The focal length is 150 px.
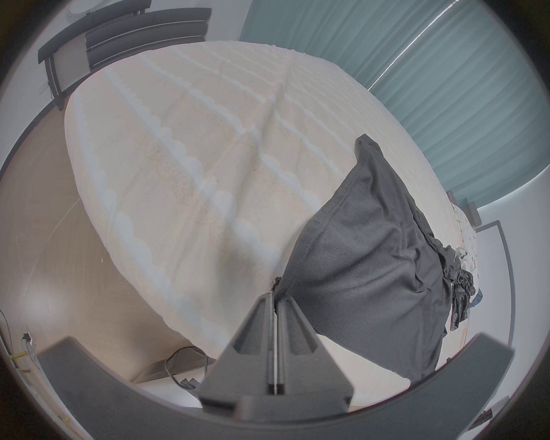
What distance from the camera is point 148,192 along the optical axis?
9.8 cm

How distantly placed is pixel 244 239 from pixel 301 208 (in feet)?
0.214

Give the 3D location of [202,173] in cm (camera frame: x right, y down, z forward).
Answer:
(-6.2, -4.0, 12.0)

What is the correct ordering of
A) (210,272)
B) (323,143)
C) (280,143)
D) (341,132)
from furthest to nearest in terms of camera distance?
(341,132) → (323,143) → (280,143) → (210,272)

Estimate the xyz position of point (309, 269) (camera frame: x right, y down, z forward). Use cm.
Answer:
(3.1, 4.3, 12.3)

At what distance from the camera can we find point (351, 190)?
179 mm

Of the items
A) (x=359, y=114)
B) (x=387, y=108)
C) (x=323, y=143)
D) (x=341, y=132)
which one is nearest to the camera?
(x=323, y=143)

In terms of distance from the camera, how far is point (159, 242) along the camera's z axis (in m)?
0.093

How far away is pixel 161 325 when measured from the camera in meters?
0.085

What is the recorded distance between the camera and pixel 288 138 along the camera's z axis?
0.581 feet

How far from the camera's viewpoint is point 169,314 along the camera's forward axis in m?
0.085

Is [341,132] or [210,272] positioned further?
[341,132]

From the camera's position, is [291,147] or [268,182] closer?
[268,182]

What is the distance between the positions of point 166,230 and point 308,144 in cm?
19.3

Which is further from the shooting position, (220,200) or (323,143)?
(323,143)

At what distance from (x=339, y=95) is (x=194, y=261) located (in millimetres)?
541

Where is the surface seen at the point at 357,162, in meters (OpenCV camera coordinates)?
(0.135, -0.093, 0.212)

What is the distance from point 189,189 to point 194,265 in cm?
6.1

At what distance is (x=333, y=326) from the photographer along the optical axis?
0.125 metres

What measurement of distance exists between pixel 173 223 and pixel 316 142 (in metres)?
0.206

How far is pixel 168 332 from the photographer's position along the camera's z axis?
0.085 metres

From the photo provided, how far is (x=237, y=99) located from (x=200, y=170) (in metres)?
0.134

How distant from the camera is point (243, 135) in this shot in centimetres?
14.7
